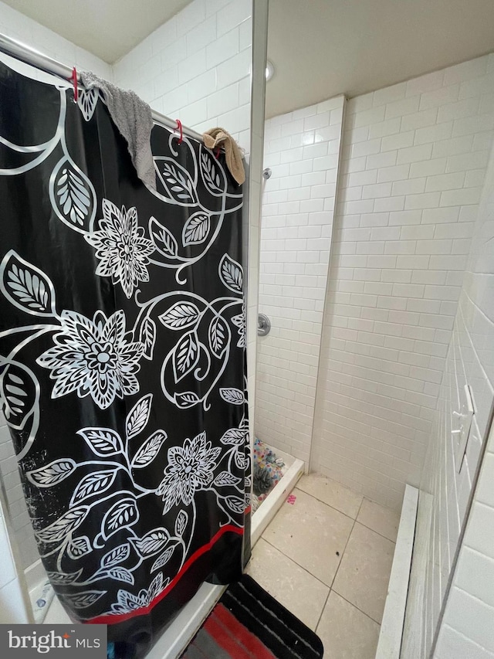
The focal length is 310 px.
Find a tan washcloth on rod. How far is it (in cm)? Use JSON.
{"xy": [229, 151], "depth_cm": 90.8}
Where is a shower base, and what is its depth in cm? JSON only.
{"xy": [204, 593], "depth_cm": 114.0}
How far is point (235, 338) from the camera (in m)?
1.04
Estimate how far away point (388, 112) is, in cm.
130.8
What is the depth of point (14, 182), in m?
0.63
